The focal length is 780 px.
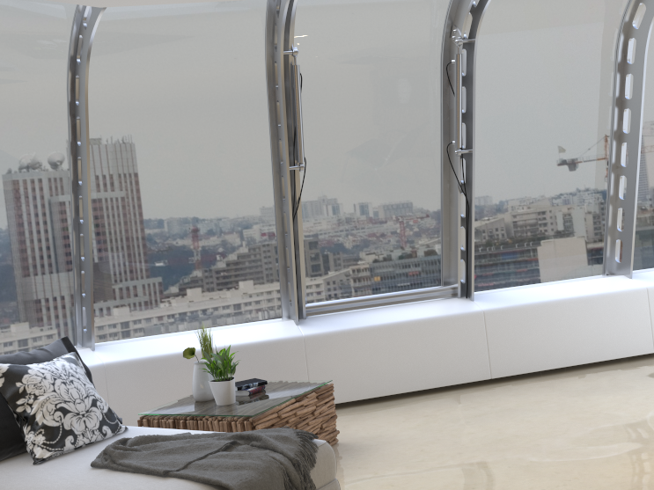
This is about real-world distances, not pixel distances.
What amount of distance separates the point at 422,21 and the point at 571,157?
1881 mm

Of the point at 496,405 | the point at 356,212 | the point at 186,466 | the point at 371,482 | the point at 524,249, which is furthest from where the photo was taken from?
the point at 524,249

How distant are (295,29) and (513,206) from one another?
8.20 ft

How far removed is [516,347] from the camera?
6594 mm

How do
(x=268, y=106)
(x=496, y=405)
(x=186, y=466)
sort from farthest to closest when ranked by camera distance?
1. (x=268, y=106)
2. (x=496, y=405)
3. (x=186, y=466)

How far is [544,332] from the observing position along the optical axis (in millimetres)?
6653

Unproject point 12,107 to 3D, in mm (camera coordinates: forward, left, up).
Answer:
(5466, 2223, 972)

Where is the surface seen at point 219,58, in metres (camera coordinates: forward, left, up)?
(5.95, 0.82, 1.43)

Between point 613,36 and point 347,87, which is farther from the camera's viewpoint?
point 613,36

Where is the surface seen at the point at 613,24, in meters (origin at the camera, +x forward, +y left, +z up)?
(6.67, -2.42, 1.87)

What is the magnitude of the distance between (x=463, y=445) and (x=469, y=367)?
169 centimetres

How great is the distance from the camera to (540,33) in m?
6.54

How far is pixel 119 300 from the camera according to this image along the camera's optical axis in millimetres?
6275

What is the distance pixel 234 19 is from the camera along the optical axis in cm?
577

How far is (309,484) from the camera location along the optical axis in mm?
3470

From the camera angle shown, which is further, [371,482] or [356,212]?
[356,212]

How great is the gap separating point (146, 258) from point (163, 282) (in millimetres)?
251

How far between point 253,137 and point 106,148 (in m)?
1.13

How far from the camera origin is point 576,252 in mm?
7233

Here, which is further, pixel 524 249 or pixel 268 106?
pixel 524 249

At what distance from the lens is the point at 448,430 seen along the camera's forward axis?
5247 mm

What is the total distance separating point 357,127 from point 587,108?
2.09 meters

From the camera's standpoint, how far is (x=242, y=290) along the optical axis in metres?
6.52
